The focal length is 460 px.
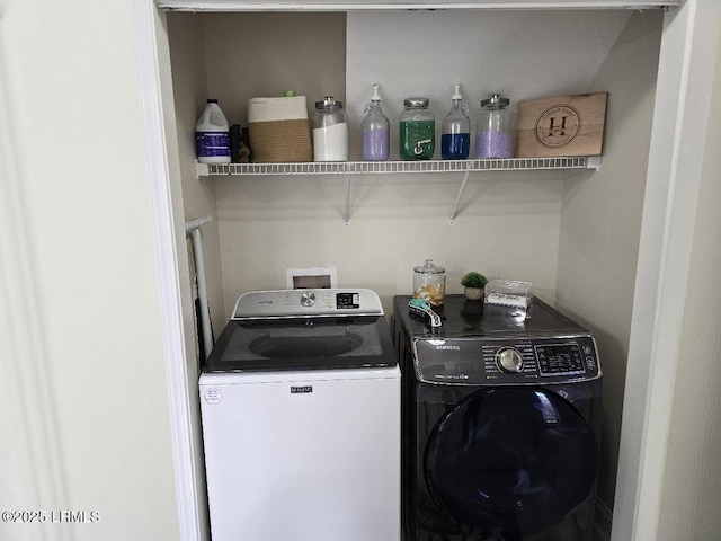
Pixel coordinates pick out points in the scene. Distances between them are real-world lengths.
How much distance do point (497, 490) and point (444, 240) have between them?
1.09 m

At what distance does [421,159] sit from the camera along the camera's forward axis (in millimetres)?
1837

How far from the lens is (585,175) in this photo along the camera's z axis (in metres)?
2.00

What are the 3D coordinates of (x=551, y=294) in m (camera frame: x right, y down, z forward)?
(0.96, 0.12, 2.31)

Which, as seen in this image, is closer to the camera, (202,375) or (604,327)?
(202,375)

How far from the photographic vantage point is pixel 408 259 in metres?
2.23

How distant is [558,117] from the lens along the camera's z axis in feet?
6.11

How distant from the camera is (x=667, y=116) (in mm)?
1260

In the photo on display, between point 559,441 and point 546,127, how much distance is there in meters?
1.21

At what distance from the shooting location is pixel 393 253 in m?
2.21

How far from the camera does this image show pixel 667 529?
146 centimetres

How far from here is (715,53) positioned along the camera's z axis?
1.17 meters

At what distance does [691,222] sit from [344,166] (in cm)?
118

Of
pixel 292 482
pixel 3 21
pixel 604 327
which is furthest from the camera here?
pixel 604 327

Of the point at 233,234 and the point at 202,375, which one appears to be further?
the point at 233,234

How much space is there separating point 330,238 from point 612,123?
4.12 ft

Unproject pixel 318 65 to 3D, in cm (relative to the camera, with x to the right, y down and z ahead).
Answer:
(-18, -88, 199)

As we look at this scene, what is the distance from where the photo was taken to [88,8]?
46.6 inches

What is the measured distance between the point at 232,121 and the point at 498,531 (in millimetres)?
1938

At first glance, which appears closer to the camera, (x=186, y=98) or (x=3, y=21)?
(x=3, y=21)

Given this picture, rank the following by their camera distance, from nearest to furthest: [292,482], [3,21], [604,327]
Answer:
[3,21]
[292,482]
[604,327]

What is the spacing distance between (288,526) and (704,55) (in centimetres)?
183

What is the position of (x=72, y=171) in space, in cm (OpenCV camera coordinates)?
(-79, -27, 126)
